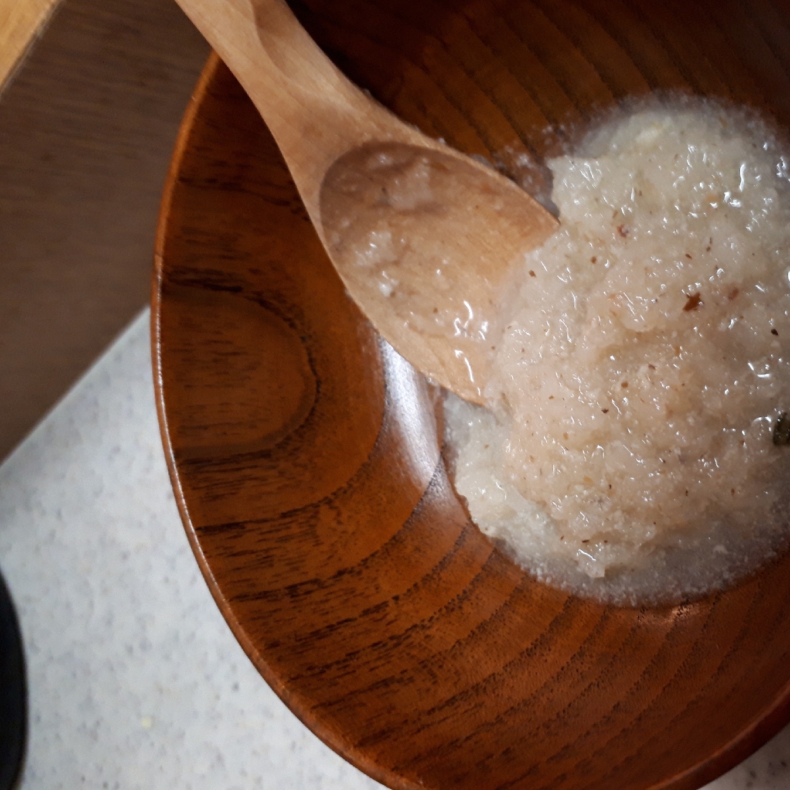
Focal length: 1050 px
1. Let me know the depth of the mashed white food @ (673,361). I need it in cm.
15.3 cm
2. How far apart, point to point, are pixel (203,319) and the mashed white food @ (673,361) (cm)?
7.9 cm
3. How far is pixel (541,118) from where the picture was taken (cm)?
18.7 cm
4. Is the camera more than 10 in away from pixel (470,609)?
no
